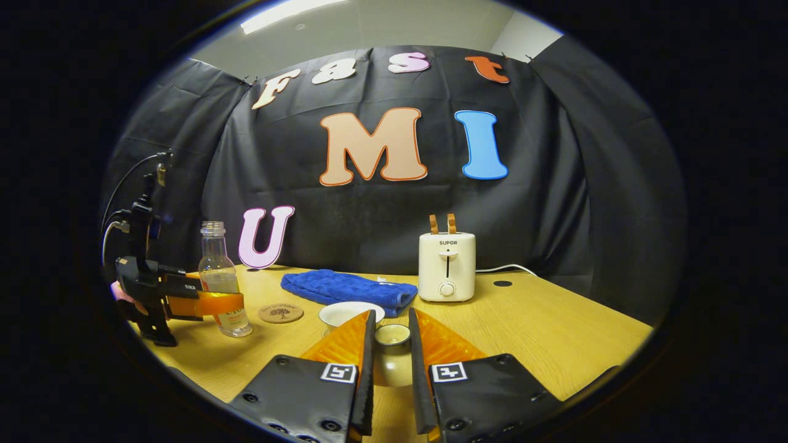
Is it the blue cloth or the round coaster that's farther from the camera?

the blue cloth

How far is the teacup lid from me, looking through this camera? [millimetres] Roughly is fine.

roughly 115 mm

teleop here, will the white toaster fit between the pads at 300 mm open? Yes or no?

yes

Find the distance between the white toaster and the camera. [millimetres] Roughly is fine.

roughly 405 mm

